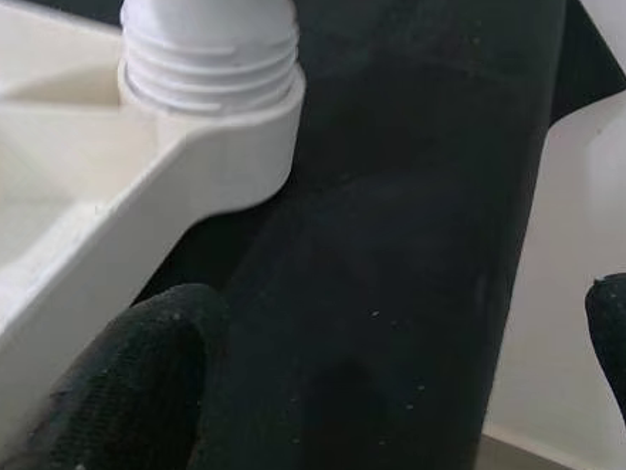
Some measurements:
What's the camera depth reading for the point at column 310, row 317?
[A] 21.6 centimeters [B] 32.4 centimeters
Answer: A
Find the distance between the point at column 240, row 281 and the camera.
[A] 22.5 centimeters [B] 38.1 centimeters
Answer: A
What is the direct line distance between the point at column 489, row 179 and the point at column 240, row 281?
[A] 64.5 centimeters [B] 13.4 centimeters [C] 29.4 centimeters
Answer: B
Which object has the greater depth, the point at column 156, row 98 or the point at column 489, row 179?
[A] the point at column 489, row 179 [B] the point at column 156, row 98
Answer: A
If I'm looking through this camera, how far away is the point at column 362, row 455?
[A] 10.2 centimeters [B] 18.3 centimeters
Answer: B
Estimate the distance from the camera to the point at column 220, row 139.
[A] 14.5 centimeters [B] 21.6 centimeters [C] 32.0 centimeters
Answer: B
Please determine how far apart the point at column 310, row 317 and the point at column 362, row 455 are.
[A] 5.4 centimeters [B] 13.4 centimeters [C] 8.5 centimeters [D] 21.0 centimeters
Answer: A
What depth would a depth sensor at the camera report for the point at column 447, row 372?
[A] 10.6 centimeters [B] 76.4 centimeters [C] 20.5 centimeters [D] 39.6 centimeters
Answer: C
